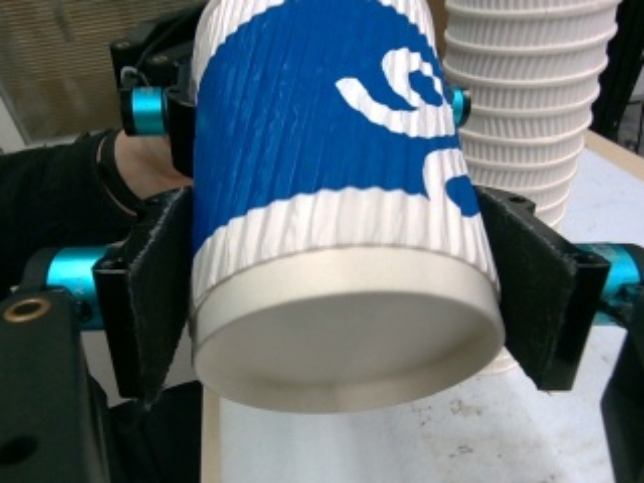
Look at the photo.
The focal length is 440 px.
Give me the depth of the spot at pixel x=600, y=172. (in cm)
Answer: 56.7 cm
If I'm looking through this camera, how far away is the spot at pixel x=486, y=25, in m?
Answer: 0.207 m
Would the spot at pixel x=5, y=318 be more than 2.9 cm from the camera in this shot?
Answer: yes
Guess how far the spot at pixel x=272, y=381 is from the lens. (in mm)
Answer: 91 mm
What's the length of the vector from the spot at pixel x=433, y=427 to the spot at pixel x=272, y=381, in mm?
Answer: 253 mm
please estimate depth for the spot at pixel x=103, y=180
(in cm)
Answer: 27.5 cm
